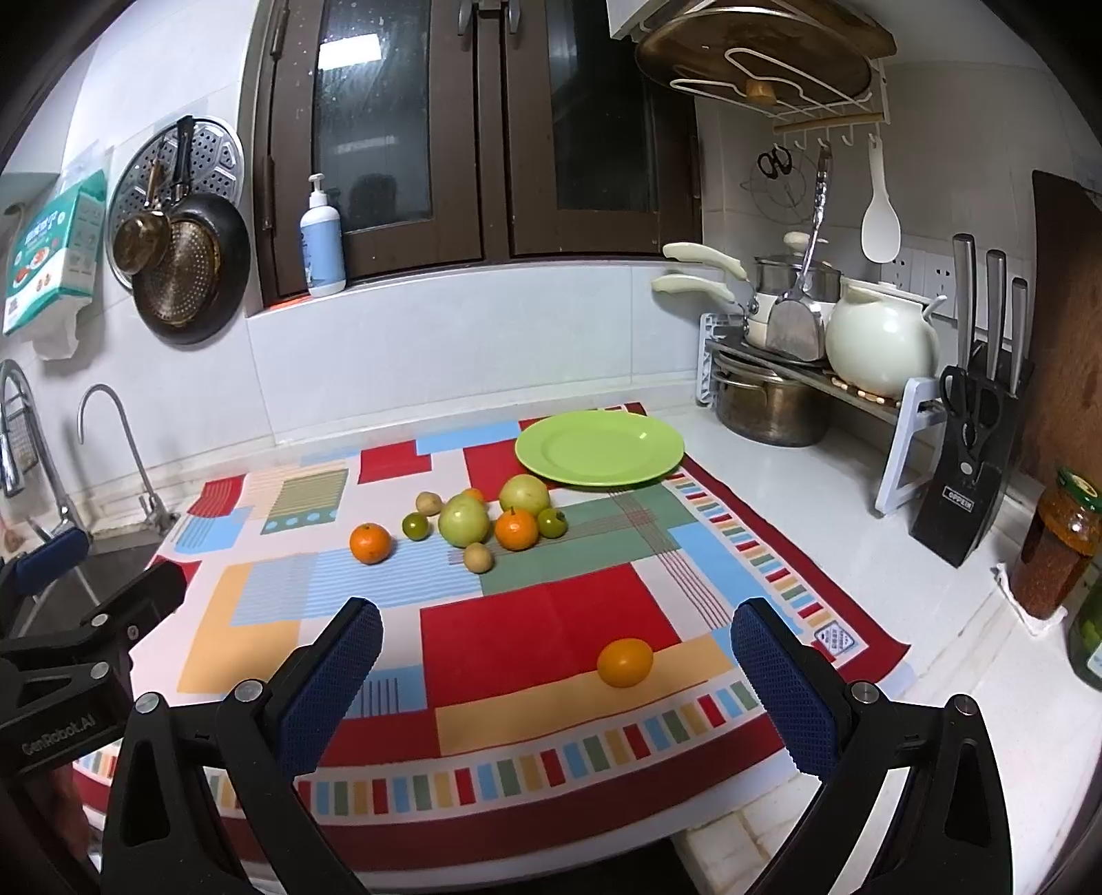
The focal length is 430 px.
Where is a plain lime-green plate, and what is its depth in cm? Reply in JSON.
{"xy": [598, 449], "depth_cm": 57.1}
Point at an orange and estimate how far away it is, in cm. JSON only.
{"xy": [514, 529], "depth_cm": 38.4}
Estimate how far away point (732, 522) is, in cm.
41.8
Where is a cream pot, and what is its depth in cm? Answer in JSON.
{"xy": [881, 340], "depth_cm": 34.8}
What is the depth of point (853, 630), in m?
0.271
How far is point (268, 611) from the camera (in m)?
0.315
